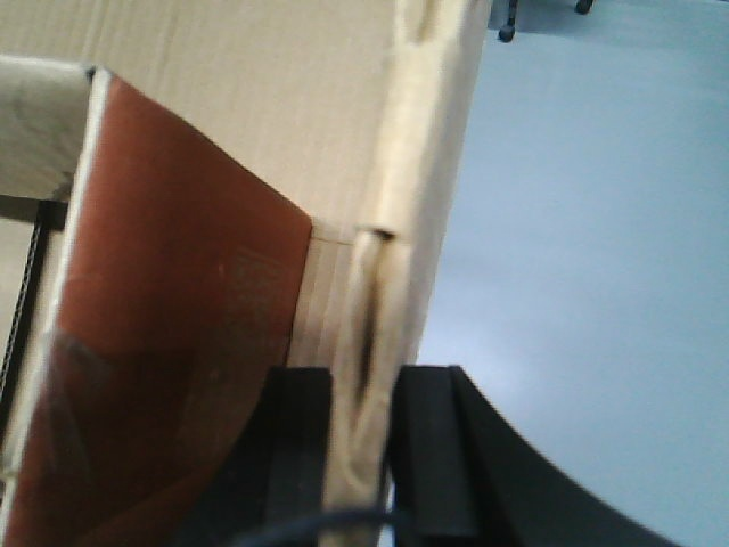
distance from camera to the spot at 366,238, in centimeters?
9.5 centimeters.
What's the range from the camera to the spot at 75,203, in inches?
4.7 inches.
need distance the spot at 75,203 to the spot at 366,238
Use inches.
2.6 inches.
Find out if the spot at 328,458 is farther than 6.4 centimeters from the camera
Yes.
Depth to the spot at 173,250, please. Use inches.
5.8 inches.
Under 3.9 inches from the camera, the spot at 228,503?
Yes.
